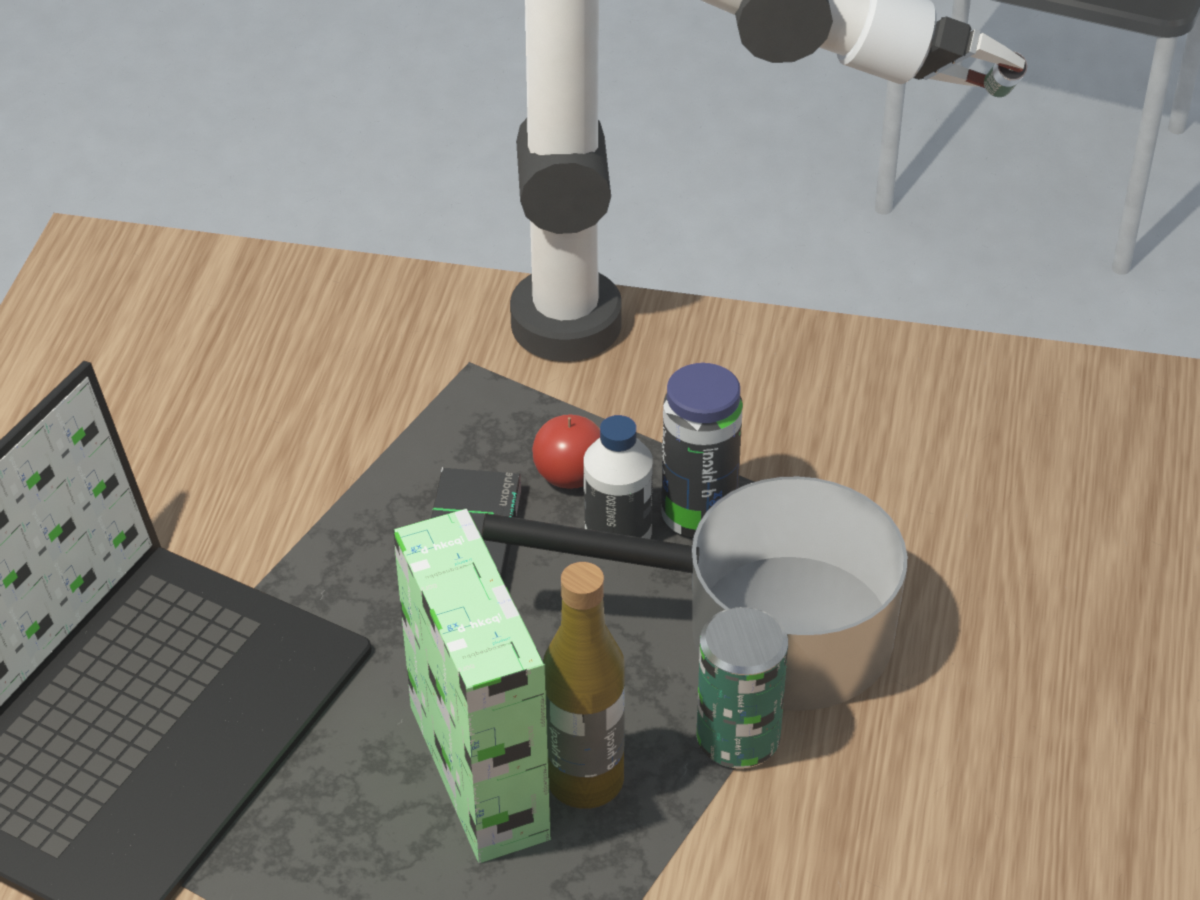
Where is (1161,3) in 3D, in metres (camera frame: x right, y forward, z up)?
(0.785, 3.236, 0.625)

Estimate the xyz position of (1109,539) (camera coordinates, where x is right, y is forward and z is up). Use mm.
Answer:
(434, 1969, -76)

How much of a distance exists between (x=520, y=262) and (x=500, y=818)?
6.341 feet

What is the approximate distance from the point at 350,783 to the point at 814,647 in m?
0.374

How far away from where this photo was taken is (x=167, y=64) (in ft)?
12.889

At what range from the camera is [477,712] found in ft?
5.291

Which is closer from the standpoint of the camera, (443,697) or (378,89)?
(443,697)

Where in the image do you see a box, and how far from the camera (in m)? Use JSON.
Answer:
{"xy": [474, 684], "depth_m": 1.592}

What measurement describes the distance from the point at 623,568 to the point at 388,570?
0.649 feet

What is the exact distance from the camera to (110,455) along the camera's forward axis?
6.136ft

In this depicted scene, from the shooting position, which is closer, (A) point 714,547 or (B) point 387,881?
(B) point 387,881

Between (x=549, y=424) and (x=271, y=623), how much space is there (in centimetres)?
29.6

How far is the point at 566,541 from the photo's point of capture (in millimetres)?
1820

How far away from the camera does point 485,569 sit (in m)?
1.667

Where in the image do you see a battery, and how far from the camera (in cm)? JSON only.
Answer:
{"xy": [1003, 79], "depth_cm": 197.0}

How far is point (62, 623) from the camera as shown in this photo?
1.863 meters

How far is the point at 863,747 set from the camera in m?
1.814

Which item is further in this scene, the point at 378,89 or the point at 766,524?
the point at 378,89

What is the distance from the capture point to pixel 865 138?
3.773 metres
